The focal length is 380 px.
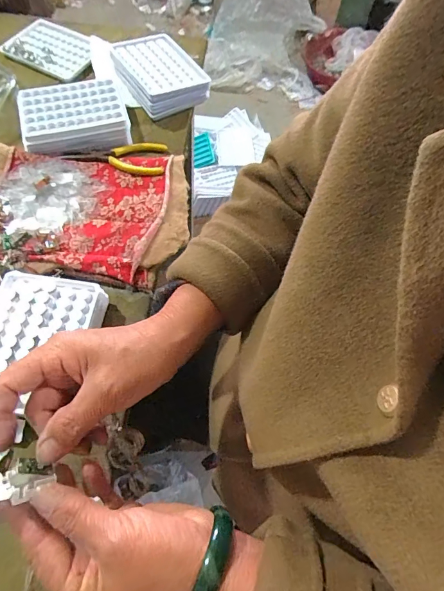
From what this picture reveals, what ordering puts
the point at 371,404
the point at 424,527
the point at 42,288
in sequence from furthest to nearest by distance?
the point at 42,288, the point at 371,404, the point at 424,527

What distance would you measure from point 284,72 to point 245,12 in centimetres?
29.0

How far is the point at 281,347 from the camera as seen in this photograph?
0.720 ft

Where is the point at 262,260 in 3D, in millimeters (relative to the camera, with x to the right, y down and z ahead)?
(32, -28, 304)

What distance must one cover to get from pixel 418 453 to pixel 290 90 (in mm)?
1813

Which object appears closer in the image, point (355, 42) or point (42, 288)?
point (42, 288)

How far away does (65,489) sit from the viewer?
0.224 meters

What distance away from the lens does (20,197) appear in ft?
1.379

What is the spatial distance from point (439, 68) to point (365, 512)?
8.19 inches

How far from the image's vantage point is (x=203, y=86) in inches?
20.53

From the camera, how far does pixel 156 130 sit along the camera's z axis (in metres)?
0.519

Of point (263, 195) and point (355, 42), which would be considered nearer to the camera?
point (263, 195)

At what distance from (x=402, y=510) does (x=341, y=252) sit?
12.9 centimetres

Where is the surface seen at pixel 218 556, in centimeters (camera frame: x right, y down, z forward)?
(-0.2, 15.2, 21.4)

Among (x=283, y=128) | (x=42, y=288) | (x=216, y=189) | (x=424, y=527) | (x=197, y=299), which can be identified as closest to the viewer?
(x=424, y=527)

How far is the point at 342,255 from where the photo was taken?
0.663 ft

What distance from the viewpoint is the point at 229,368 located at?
0.434 meters

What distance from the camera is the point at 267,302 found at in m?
0.309

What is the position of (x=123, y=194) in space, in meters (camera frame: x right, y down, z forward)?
(-0.116, -0.119, 0.444)

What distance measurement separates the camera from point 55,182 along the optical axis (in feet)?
1.422

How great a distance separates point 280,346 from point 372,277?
6.3cm

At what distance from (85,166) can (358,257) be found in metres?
0.377

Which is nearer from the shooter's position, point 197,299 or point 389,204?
point 389,204
